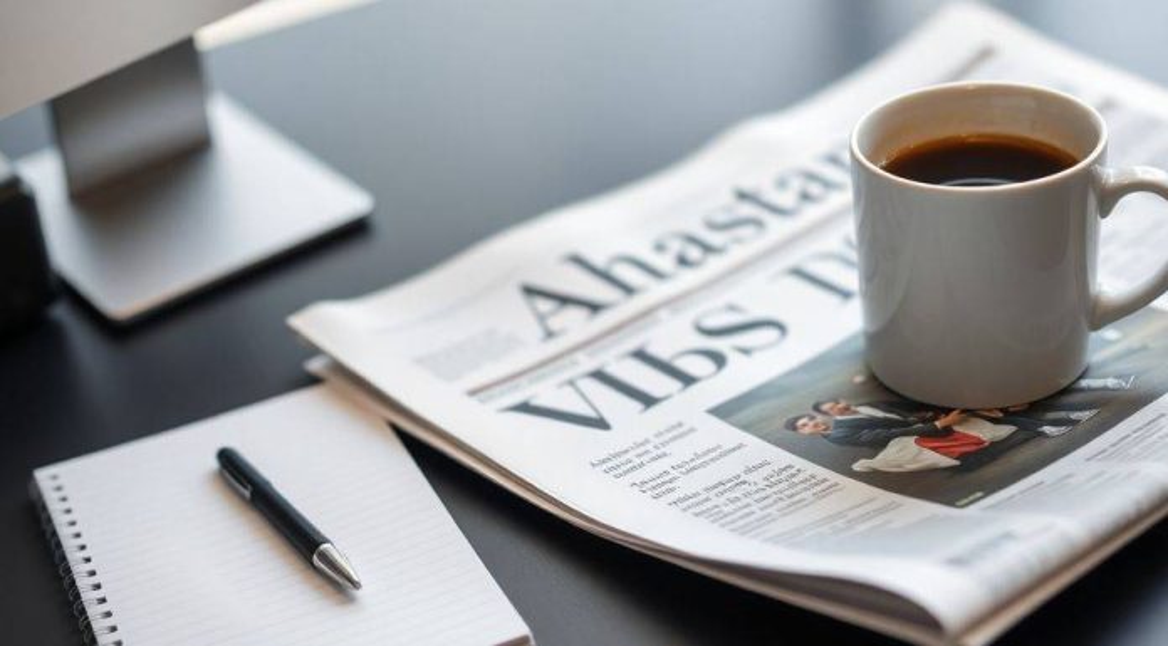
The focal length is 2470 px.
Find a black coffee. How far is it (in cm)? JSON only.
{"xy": [979, 160], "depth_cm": 91.9}
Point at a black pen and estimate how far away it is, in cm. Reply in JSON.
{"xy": [286, 519], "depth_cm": 91.0}
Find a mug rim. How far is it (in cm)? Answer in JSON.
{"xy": [980, 88], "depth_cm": 92.8}
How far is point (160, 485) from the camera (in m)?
0.945
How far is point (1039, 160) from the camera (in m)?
0.914
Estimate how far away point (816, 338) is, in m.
0.973
